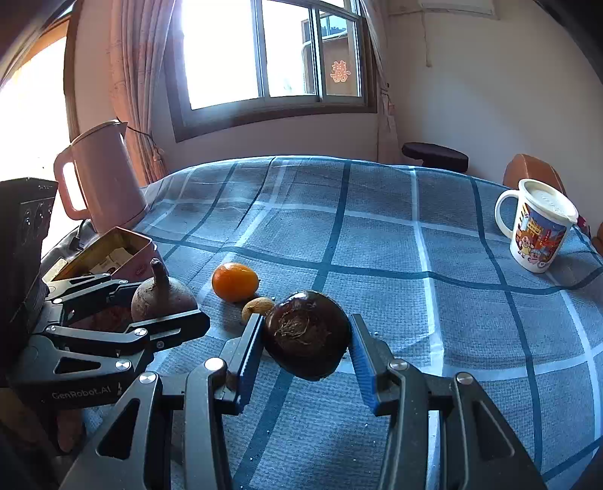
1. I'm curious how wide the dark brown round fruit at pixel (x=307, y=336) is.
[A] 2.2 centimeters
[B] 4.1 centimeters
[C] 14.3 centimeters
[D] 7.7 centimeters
B
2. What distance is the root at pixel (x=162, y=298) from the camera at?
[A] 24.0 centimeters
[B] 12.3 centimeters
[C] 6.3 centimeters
B
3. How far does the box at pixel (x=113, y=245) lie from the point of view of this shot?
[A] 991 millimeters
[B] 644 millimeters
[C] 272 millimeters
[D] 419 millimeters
C
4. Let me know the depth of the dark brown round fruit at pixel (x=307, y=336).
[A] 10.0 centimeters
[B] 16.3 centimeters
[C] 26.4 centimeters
A
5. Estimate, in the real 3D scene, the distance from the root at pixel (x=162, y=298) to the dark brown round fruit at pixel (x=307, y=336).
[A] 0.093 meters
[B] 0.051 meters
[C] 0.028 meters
A
